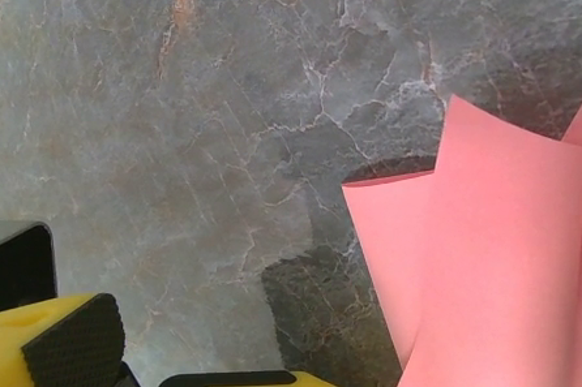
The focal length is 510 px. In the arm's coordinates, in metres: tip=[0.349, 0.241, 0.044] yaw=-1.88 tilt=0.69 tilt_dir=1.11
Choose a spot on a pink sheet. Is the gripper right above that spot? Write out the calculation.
Pink sheet: pixel (509, 254)
Spot straight below the gripper: (429, 268)
Offset right in the image ~ 0.018 m
Offset up in the image ~ 0.013 m
Image right, in the arm's axes = (cos(yaw), sin(yaw)) = (cos(-1.88), sin(-1.88)) = (-0.304, -0.953)
Image up, in the arm's axes = (-sin(yaw), cos(yaw)) = (0.953, -0.304)
Move = offset right * image right + offset up * image up = 0.018 * (-0.304, -0.953) + 0.013 * (0.953, -0.304) = (0.007, -0.021) m
Goal = tip + move = (0.349, 0.241) + (0.007, -0.021) = (0.356, 0.220) m
Length of the move = sqrt(0.007**2 + (-0.021)**2) = 0.022 m
Lined up (within 0.02 m)? 0.022 >= 0.02, so no
